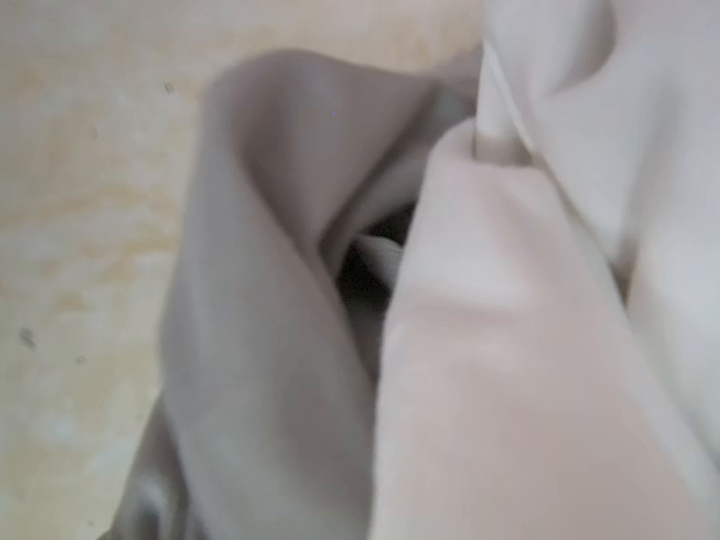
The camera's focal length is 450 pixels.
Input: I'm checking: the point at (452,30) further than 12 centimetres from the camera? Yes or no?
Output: Yes
